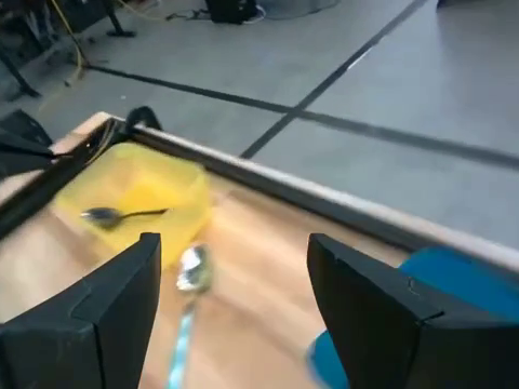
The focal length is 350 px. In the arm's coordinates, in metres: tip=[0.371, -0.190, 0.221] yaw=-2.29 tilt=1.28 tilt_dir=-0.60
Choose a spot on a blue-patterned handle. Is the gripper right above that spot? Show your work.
Blue-patterned handle: at (176, 371)
Spot straight below the gripper: below the image
Gap right in the image: about -0.119 m
Gap up in the image: about 0.071 m
Image right, in the arm's axes = (cos(yaw), sin(yaw)) = (cos(-2.29), sin(-2.29)) = (-0.659, -0.752)
Image up, in the arm's axes = (-sin(yaw), cos(yaw)) = (0.752, -0.659)
Move = gap right * image right + gap up * image up = -0.119 * (-0.659, -0.752) + 0.071 * (0.752, -0.659) = (0.132, 0.043) m
Goal = tip + move = (0.371, -0.190) + (0.132, 0.043) = (0.503, -0.147) m
Length of the move = sqrt(0.132^2 + 0.043^2) = 0.139 m
Lined up (within 0.02 m)? 0.139 >= 0.02, so no
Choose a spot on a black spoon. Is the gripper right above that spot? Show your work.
Black spoon: at (107, 217)
Spot straight below the gripper: below the image
Gap right in the image: about -0.226 m
Gap up in the image: about 0.279 m
Image right, in the arm's axes = (cos(yaw), sin(yaw)) = (cos(-2.29), sin(-2.29)) = (-0.659, -0.752)
Image up, in the arm's axes = (-sin(yaw), cos(yaw)) = (0.752, -0.659)
Move = gap right * image right + gap up * image up = -0.226 * (-0.659, -0.752) + 0.279 * (0.752, -0.659) = (0.359, -0.014) m
Goal = tip + move = (0.371, -0.190) + (0.359, -0.014) = (0.730, -0.204) m
Length of the move = sqrt(0.359^2 + (-0.014)^2) = 0.359 m
Lined up (within 0.02 m)? 0.359 >= 0.02, so no
